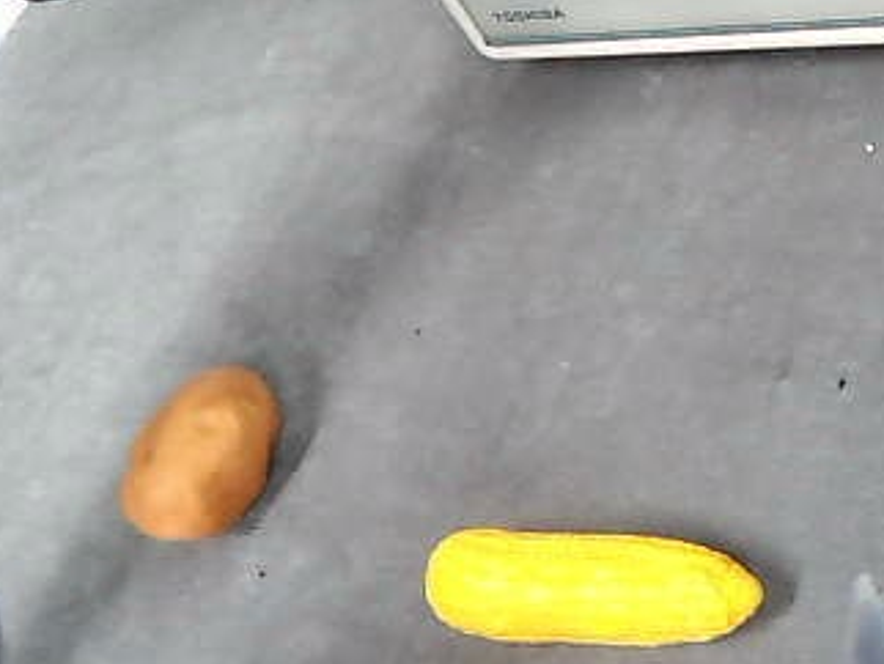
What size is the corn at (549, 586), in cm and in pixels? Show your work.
Physical size ≈ 13.0 cm
Edges: (426, 582), (761, 594)
Size in pixels = √((761 - 426)² + (594 - 582)²) = 335 px
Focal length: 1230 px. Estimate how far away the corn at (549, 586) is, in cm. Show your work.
Depth = focal length × physical size / size in pixels = 1230 × 13.0 / 335 = 47.7 cm
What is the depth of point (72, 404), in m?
0.72
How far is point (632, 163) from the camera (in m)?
0.59
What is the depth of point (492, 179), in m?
0.64
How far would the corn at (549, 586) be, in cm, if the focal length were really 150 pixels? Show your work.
Depth = focal length × physical size / size in pixels = 150 × 13.0 / 335 = 5.8 cm
